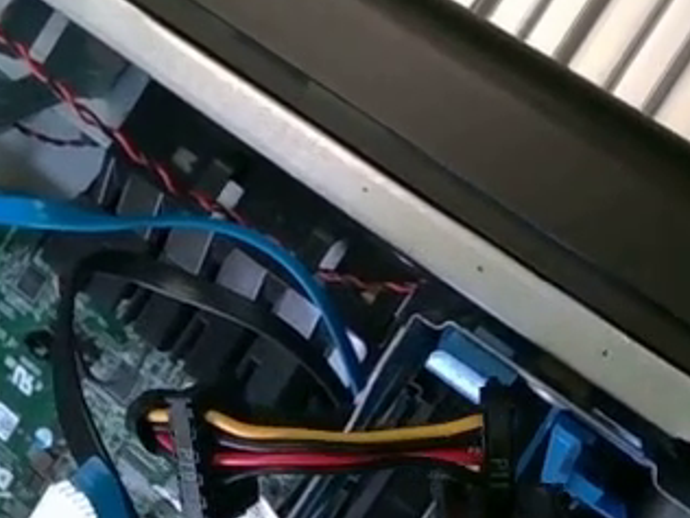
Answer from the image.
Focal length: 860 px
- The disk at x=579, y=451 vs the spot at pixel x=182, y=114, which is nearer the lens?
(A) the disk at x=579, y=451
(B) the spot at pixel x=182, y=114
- (A) the disk at x=579, y=451
